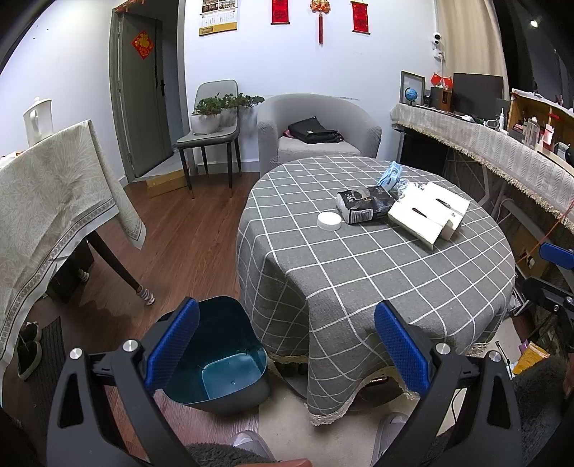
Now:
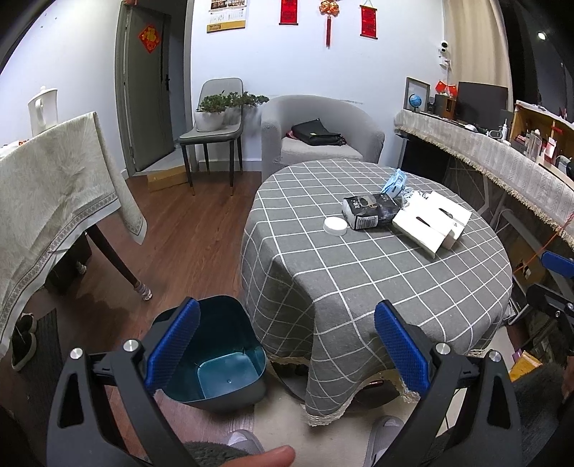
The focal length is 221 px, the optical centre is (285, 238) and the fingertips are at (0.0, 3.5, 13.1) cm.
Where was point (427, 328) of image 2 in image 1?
[425, 322]
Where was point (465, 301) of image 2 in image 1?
[466, 293]
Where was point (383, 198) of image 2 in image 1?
[378, 191]
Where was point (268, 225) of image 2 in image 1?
[261, 223]
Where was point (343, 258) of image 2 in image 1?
[338, 253]
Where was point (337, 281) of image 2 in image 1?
[331, 276]
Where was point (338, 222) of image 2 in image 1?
[332, 217]
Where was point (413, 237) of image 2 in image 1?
[409, 228]
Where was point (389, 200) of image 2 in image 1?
[384, 193]
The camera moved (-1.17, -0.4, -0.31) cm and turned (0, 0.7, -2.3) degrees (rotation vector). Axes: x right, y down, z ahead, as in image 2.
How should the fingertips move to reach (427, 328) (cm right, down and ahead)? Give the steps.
Match in image 1: (425, 322)
Lens distortion: too large to triangulate
Estimated depth: about 16.2 cm
Right of the camera: about 13.2 cm
Down from the camera: about 8.4 cm
Offset = (right, down, depth) - fingertips = (13.2, 8.4, 16.2) - (0.0, 3.5, 13.1) = (13.2, 4.9, 3.1) cm
Between the fingers? no
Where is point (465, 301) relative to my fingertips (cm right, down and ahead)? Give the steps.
Match in image 1: (466, 293)
Lens distortion: too large to triangulate
Estimated depth: about 18.1 cm
Right of the camera: about 20.5 cm
Down from the camera: about 7.3 cm
Offset = (right, down, depth) - fingertips = (20.5, 7.3, 18.1) - (0.0, 3.5, 13.1) = (20.5, 3.8, 5.0) cm
Between the fingers? no
